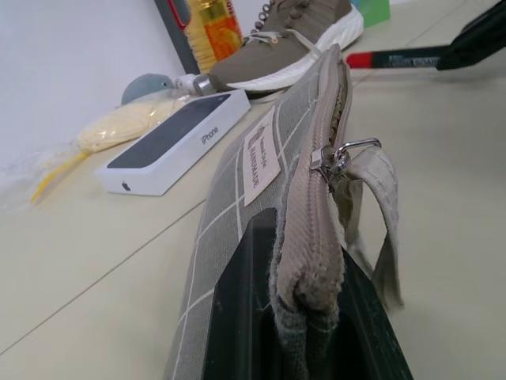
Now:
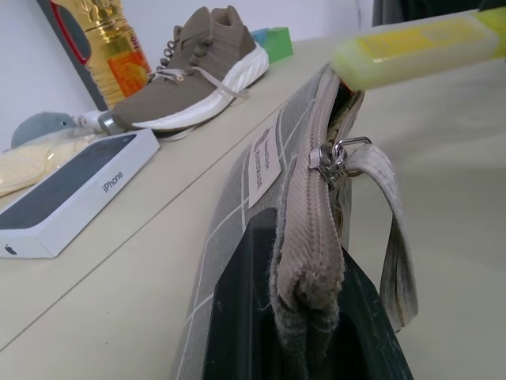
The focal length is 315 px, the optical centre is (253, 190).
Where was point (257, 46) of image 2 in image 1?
[353, 8]
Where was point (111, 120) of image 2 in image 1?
[206, 81]
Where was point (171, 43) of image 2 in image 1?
[267, 6]
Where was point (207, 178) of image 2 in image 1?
hidden
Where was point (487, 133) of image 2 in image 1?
out of view
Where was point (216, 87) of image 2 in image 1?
[309, 50]
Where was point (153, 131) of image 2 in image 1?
[246, 91]
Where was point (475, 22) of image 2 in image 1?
out of view
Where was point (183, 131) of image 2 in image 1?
[273, 93]
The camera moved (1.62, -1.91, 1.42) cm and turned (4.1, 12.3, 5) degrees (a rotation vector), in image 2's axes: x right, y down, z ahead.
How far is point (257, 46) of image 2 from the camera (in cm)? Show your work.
Match in image 1: (353, 8)
Lens distortion: small
With the camera's turn undone = (353, 8) rotated by (-4.1, -12.3, -5) degrees = (266, 38)
Disparity in x = 266 - 257 = 9 px, too small to triangulate
Depth ≈ 49.1 cm
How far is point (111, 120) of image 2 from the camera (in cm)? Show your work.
Match in image 1: (206, 81)
Lens distortion: small
With the camera's turn undone = (206, 81) rotated by (-4.1, -12.3, -5) degrees = (126, 108)
Disparity in x = 126 - 111 = 15 px
Pixels from centre = 126 - 253 = -127 px
Depth = (focal length × move right - pixels from centre × move ahead) / disparity = (315 × 1.62 - (-127) × 1.42) / 15 = (510.3 - (-180.34)) / 15 = 690.64 / 15 = 46.0 cm
